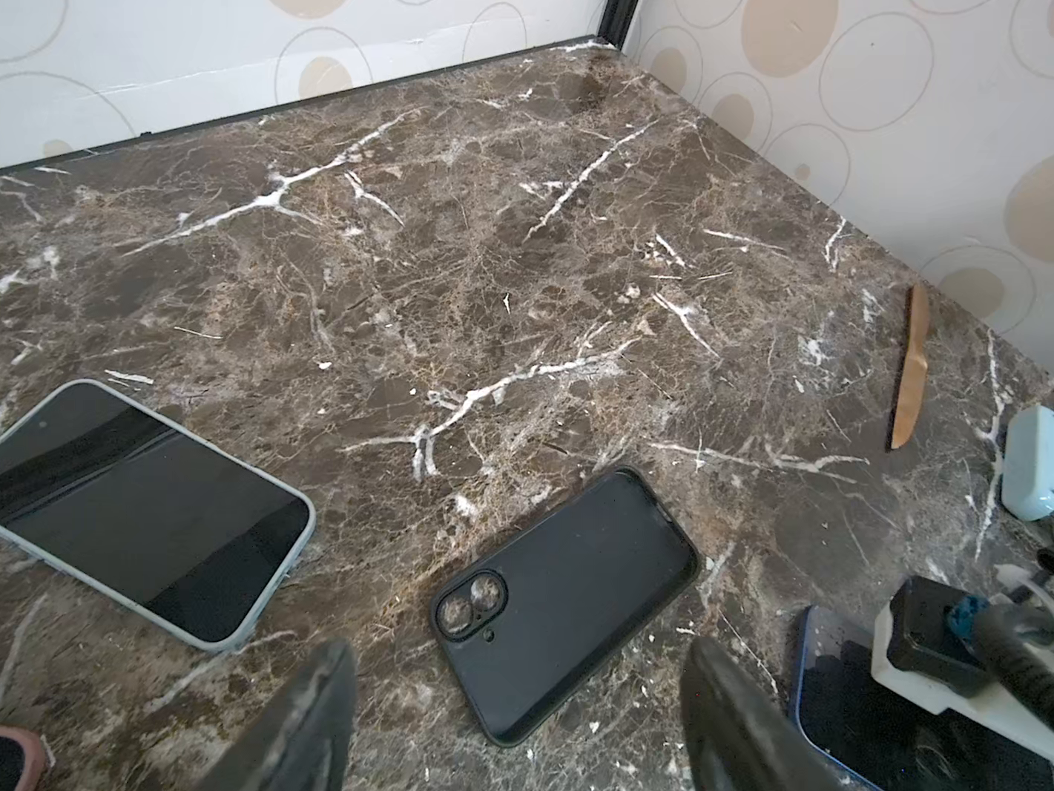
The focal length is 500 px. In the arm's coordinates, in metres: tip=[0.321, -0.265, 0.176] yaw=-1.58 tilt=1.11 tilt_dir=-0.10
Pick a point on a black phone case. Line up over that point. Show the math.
Black phone case: pixel (590, 574)
Going straight down, the gripper lands at: (439, 730)
Gap right in the picture ≈ 0.077 m
Gap up in the picture ≈ 0.069 m
Picture right, in the arm's axes = (cos(yaw), sin(yaw)) = (cos(-1.58), sin(-1.58)) = (-0.009, -1.000)
Picture up, in the arm's axes = (-sin(yaw), cos(yaw)) = (1.000, -0.009)
Move = gap right * picture right + gap up * picture up = 0.077 * (-0.009, -1.000) + 0.069 * (1.000, -0.009) = (0.068, -0.078) m
Goal = tip + move = (0.321, -0.265) + (0.068, -0.078) = (0.389, -0.343) m
Distance to move = sqrt(0.068^2 + (-0.078)^2) = 0.103 m
Lined up already (within 0.02 m)? 0.103 >= 0.02, so no
